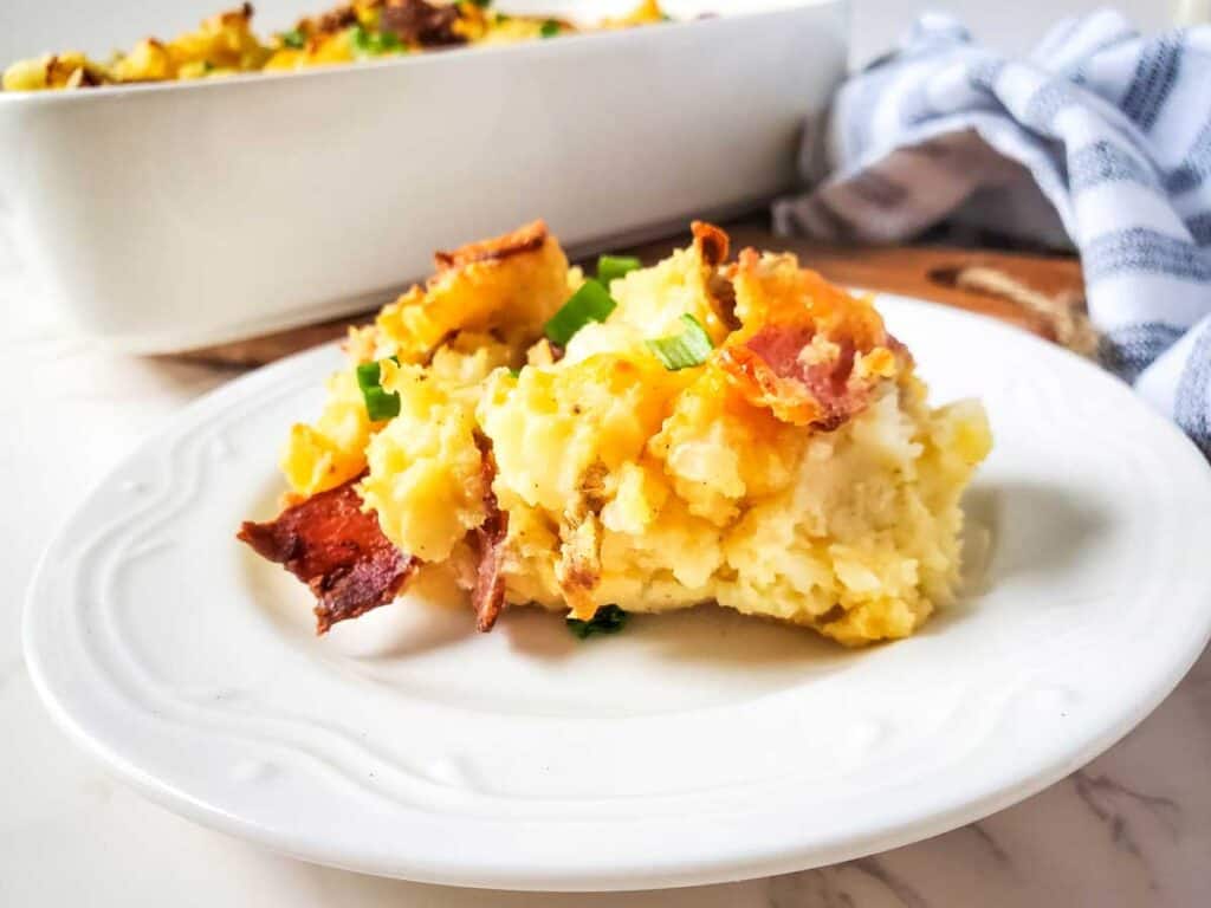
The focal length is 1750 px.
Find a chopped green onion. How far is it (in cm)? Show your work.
Pixel: (581, 311)
Edges: (549, 338), (608, 291)
Apparent size = √((608 - 549)² + (338 - 291)²) = 75 px
Actual size ≈ 1.4 cm
Depth = focal length × actual size / apparent size = 1750 × 1.4 / 75 = 32.7 cm
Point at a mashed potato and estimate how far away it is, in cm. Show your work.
Pixel: (656, 442)
Edges: (332, 389), (962, 491)
Apparent size = √((962 - 332)² + (491 - 389)²) = 638 px
Actual size ≈ 10.8 cm
Depth = focal length × actual size / apparent size = 1750 × 10.8 / 638 = 29.6 cm
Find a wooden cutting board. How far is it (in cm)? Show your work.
Pixel: (894, 272)
Edges: (189, 352), (1075, 272)
Apparent size = √((1075 - 189)² + (352 - 272)²) = 890 px
Actual size ≈ 23.0 cm
Depth = focal length × actual size / apparent size = 1750 × 23.0 / 890 = 45.2 cm
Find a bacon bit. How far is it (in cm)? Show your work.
Pixel: (489, 546)
Edges: (486, 631), (489, 440)
Apparent size = √((489 - 486)² + (631 - 440)²) = 191 px
Actual size ≈ 3.3 cm
Depth = focal length × actual size / apparent size = 1750 × 3.3 / 191 = 30.2 cm
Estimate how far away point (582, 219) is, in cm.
48.4
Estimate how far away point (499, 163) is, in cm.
45.8
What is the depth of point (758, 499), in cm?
29.5
